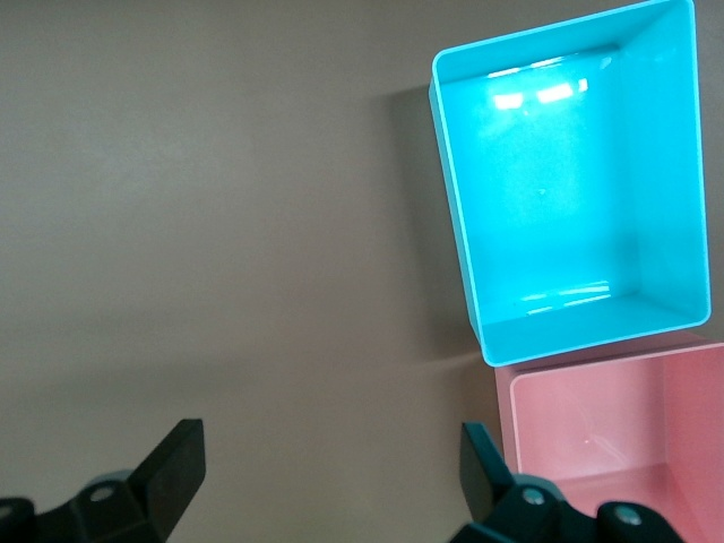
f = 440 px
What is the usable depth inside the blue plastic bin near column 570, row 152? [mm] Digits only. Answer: 99
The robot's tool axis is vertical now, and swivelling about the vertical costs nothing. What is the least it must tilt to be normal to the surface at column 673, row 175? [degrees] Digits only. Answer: 89
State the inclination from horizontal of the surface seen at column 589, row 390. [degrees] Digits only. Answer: 1
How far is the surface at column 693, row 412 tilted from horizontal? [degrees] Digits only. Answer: 87
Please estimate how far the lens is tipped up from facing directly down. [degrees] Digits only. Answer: 11
